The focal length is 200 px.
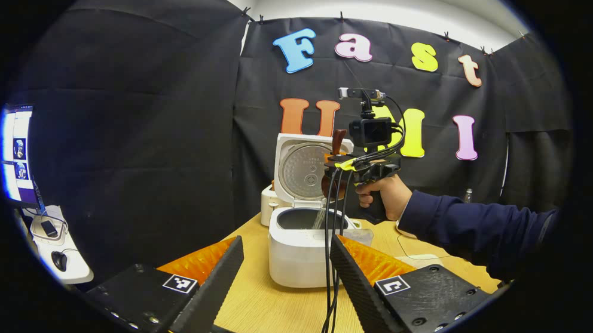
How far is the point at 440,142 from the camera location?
0.802 metres

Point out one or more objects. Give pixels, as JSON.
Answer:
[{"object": "dark blue sleeve", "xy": [463, 224]}, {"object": "tabletop", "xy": [278, 308]}, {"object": "monitor", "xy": [16, 153]}]

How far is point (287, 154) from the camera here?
0.539 metres

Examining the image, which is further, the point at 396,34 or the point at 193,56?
the point at 396,34

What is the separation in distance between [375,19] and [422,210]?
1.289 m

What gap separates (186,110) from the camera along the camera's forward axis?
2.264ft

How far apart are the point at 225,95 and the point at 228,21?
0.531 metres

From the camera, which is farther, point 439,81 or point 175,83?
point 439,81

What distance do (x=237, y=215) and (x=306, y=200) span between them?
616 mm

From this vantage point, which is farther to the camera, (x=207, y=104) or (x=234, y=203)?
(x=234, y=203)

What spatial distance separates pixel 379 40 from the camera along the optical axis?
2.668ft

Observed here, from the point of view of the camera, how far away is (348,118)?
3.033ft

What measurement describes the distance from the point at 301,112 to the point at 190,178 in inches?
25.94

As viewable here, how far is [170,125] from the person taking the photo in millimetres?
635

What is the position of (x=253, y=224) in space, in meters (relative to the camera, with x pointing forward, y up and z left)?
(0.708, -0.259, 0.166)

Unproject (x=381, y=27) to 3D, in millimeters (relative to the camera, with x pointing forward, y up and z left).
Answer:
(784, 963, -530)

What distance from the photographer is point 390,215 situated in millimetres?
338

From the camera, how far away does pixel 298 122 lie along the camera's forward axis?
95.7 centimetres
